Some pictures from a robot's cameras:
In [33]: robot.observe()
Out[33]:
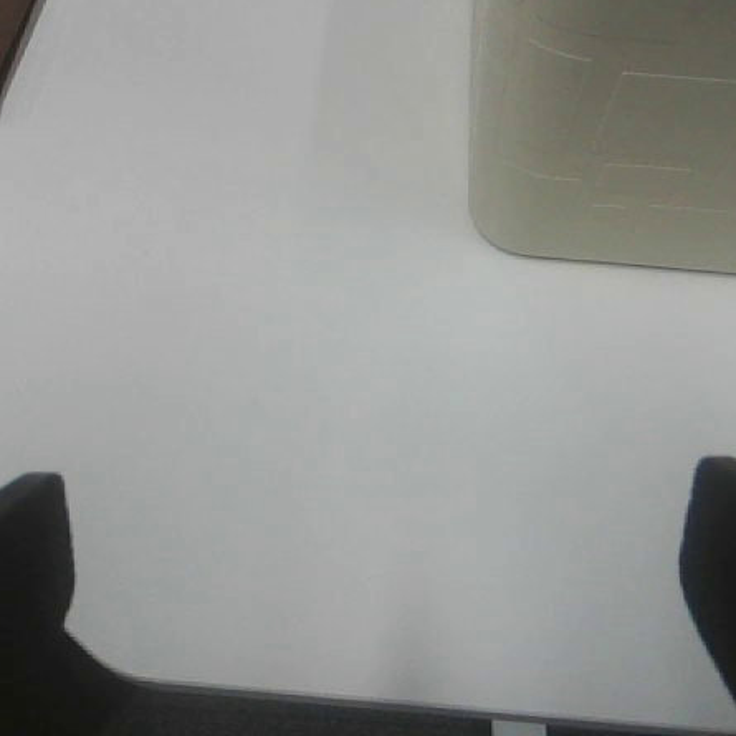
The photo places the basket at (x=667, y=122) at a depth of 32.8 cm.
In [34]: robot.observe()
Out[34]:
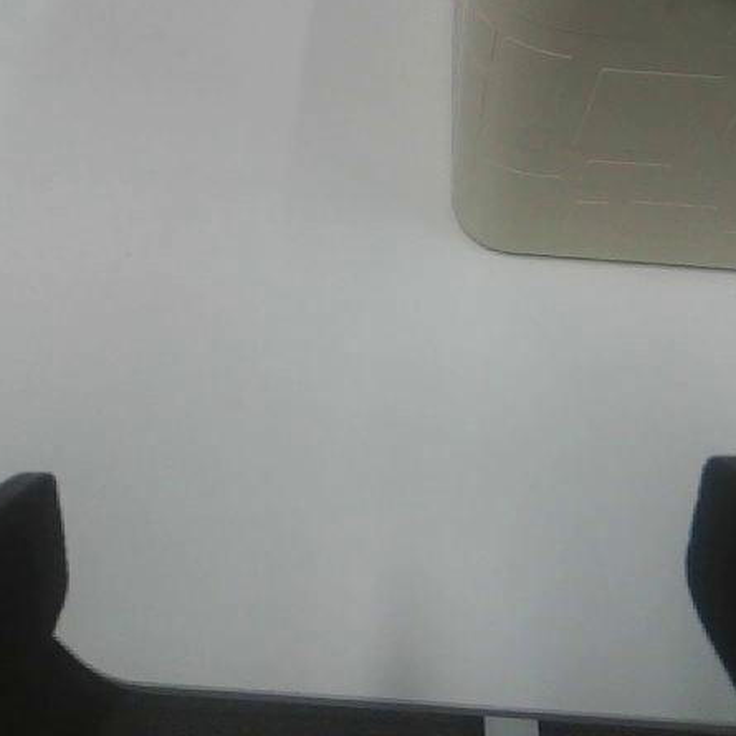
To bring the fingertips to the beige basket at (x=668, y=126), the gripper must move 12.4 cm right, 2.2 cm up and 23.3 cm forward.
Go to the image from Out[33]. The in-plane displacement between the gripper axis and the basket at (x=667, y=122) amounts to 12.2 cm right and 2.4 cm up.
